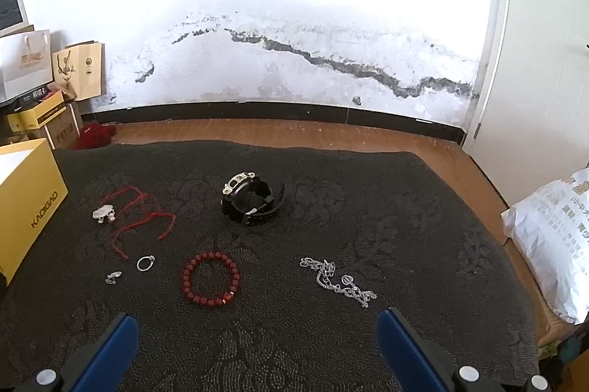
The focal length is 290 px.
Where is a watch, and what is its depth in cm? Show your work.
Location: (248, 201)
Opposite edges: (222, 188), (278, 210)
Size in pixels = sqrt((278 - 222)^2 + (210 - 188)^2) = 60 px
Physical size: about 7.2 cm
Depth = focal length * physical size / size in pixels = 290 * 7.2 / 60 = 34.8 cm
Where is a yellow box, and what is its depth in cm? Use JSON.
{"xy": [26, 119], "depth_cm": 102.0}
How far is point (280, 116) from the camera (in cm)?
156.9
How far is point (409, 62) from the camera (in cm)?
124.9
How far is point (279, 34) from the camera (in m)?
1.24
